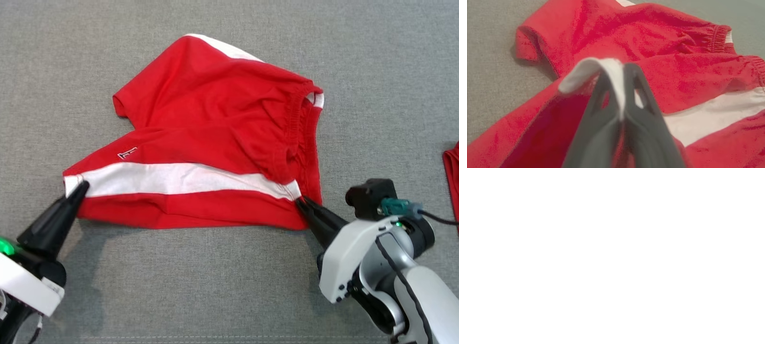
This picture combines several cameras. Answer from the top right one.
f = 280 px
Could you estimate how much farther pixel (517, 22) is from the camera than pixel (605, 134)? approx. 18.6 cm
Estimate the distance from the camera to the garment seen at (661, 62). approx. 28.0 cm
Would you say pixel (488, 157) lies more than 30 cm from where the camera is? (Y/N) N
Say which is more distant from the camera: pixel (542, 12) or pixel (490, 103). pixel (542, 12)
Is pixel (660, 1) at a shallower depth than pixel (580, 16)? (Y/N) N
